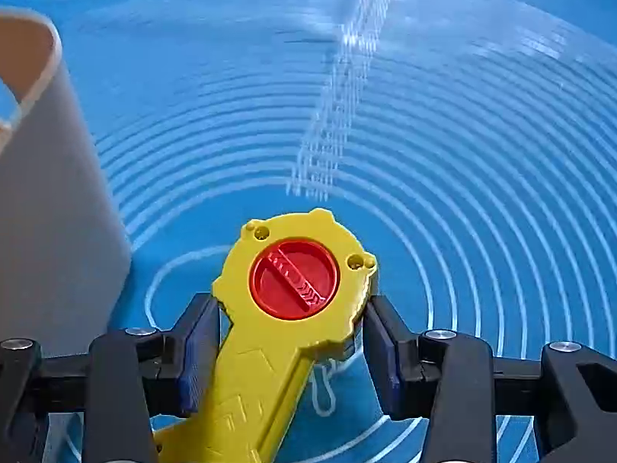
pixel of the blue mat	[525, 179]
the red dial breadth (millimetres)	23
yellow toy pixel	[287, 330]
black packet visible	No
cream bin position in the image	[14, 132]
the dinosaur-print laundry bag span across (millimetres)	Can't see any dinosaur-print laundry bag
